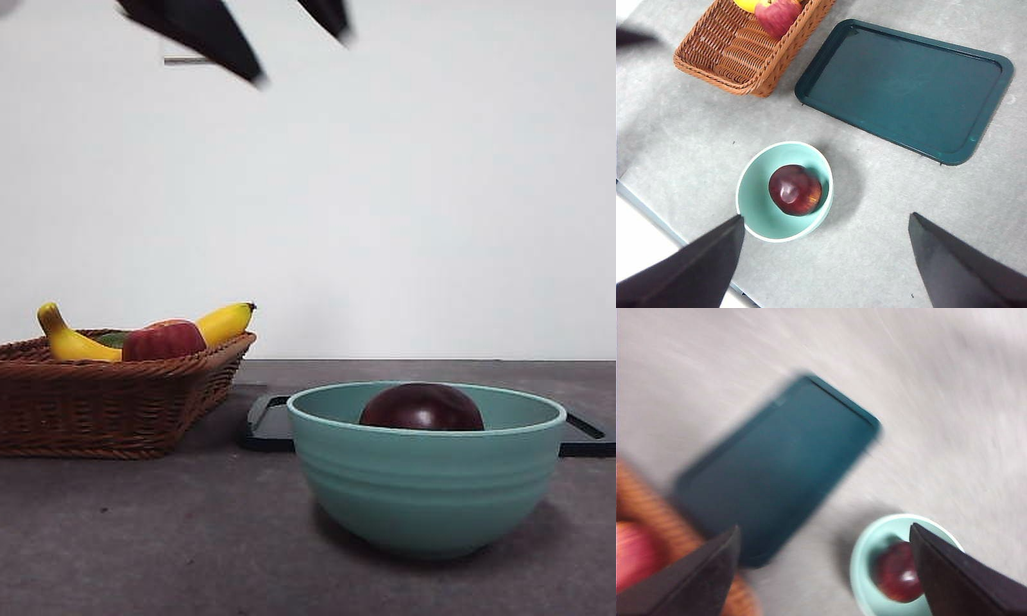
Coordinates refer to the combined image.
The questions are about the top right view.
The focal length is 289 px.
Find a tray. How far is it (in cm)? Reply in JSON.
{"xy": [909, 90], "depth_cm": 39.7}
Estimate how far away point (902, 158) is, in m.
0.366
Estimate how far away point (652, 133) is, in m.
0.509
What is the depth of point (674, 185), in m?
0.451
